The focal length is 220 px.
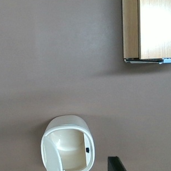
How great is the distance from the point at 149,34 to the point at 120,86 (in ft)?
0.675

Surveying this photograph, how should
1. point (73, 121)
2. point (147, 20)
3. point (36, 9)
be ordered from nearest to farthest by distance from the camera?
point (147, 20)
point (73, 121)
point (36, 9)

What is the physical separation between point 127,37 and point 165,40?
147mm

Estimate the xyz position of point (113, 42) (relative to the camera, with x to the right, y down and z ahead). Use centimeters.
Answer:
(8.2, -12.7, 64.4)

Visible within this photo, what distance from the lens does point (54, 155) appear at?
489 millimetres

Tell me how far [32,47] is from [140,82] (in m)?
0.339

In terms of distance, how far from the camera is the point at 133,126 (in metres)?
0.680

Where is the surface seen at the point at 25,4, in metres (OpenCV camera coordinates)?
(-0.177, -0.240, 0.611)

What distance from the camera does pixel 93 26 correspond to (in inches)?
24.96

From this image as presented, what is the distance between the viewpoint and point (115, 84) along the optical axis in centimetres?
66.0

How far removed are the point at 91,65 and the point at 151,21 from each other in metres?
0.219

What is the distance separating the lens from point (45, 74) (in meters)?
0.640

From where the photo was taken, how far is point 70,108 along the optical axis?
65.9 cm

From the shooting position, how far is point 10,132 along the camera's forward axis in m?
0.654

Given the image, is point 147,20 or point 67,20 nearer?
point 147,20

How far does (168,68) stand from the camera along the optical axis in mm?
666

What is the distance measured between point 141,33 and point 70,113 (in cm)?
31.3

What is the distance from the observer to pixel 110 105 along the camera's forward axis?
66.7 centimetres

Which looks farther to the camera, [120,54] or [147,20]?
[120,54]

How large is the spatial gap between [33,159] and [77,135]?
16.5cm

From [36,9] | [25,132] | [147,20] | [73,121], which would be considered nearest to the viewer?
[147,20]

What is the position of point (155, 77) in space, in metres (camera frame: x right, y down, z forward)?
(0.207, -0.024, 0.667)
